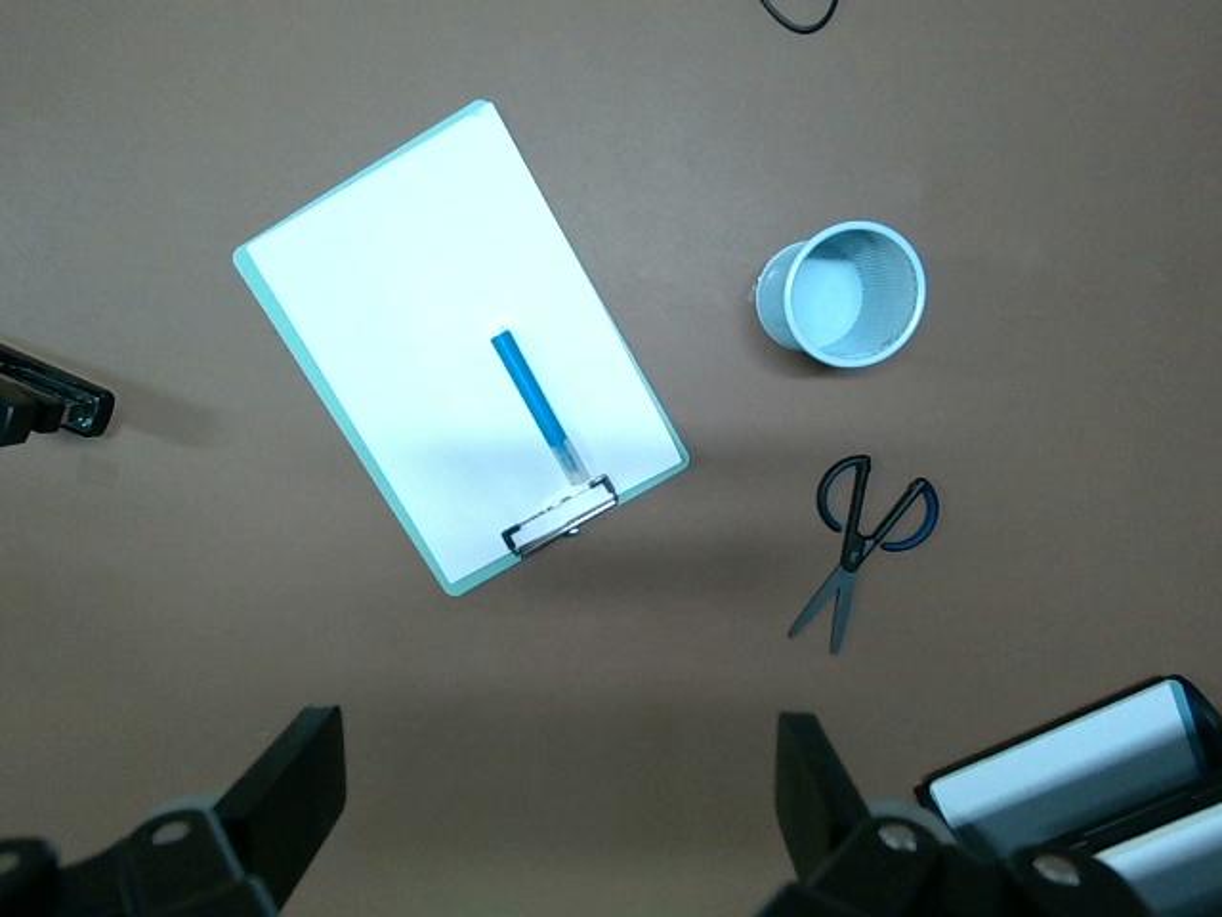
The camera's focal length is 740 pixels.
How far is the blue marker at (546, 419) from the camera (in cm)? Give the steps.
Physical span ~ 12.7 cm
Endpoints: (499, 335), (581, 482)
Span in the image = sqrt((581 - 499)**2 + (482 - 335)**2) = 168 px
Depth = focal length * physical span / span in the image = 740 * 12.7 / 168 = 55.9 cm
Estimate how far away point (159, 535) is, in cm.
58.2
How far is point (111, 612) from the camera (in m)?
0.592
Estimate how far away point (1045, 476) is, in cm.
58.1
